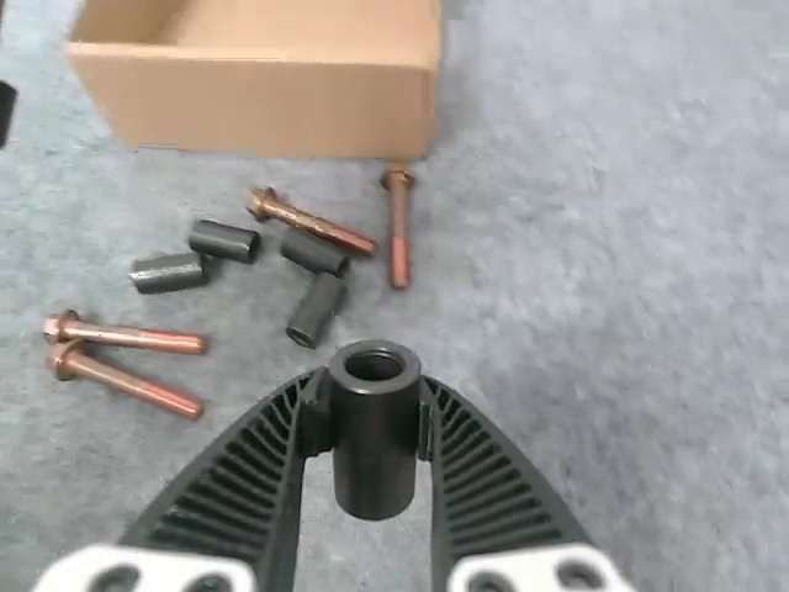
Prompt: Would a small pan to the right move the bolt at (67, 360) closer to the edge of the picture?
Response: Yes

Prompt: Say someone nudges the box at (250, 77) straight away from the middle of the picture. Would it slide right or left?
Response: Left

